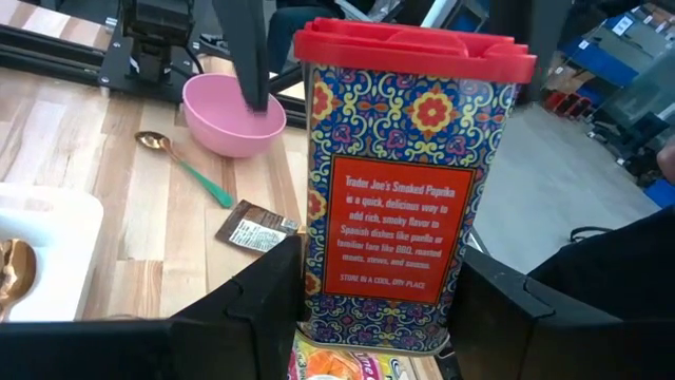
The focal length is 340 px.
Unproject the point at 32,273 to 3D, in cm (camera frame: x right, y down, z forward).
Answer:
(-27.0, 7.1, 29.6)

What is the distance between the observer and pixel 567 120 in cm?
485.8

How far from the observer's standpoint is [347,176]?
72 millimetres

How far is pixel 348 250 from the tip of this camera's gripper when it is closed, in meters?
0.031

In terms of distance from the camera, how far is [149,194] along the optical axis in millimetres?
420

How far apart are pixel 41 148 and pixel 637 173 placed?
5368mm

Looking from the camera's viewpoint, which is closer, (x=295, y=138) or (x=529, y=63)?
(x=529, y=63)

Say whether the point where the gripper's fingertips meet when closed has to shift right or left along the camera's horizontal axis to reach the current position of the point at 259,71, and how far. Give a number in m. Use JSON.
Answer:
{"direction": "left", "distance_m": 0.032}

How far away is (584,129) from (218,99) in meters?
5.783

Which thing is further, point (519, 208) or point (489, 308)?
point (519, 208)

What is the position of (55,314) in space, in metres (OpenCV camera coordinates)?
(-0.248, 0.105, 0.295)

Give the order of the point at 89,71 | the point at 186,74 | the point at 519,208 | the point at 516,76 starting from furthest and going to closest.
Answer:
the point at 519,208 → the point at 186,74 → the point at 89,71 → the point at 516,76

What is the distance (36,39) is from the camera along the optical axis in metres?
0.489

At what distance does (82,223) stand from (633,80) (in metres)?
5.669

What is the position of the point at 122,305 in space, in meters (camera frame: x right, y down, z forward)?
(-0.209, 0.108, 0.326)

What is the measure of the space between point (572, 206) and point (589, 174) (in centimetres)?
115.8

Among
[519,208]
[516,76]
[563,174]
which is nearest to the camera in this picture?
[516,76]

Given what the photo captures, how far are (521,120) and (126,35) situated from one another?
15.217 feet

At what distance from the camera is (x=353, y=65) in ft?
0.206

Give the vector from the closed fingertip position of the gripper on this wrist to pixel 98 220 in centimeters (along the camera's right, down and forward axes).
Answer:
(-21.6, 0.4, 17.9)

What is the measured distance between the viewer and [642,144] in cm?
405.7

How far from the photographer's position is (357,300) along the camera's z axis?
3.38 inches

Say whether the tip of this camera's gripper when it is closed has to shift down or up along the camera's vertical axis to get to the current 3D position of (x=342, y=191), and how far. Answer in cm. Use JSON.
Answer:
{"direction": "up", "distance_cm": 1.9}

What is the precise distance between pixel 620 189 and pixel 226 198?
16.590 feet

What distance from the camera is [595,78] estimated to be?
4.400 meters

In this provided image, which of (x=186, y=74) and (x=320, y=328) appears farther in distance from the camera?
(x=186, y=74)

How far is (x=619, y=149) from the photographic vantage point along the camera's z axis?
167.96 inches
